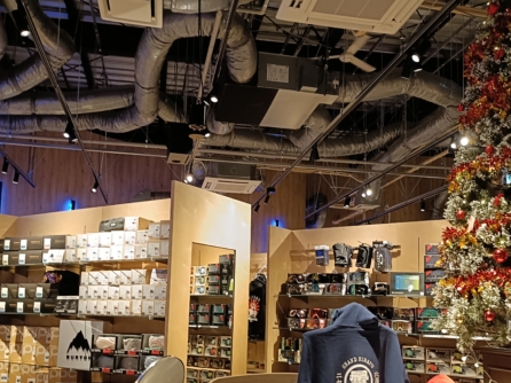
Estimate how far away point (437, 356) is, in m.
4.688
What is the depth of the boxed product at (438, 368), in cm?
473.0
